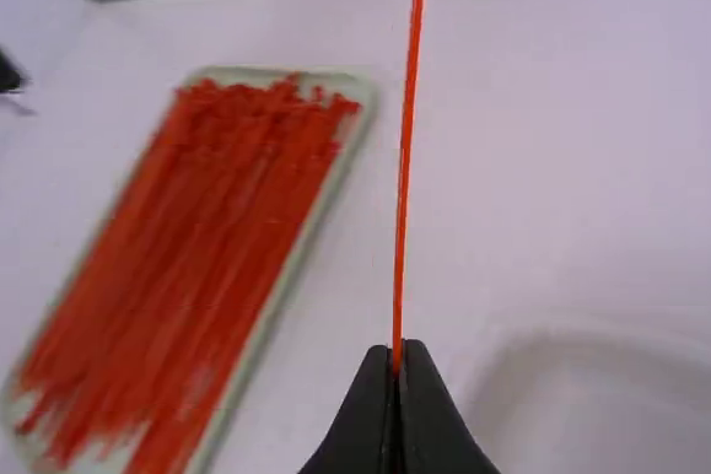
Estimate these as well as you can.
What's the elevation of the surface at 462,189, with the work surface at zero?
0.000 metres.
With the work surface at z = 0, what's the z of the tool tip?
0.166 metres.
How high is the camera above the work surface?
0.255 metres.
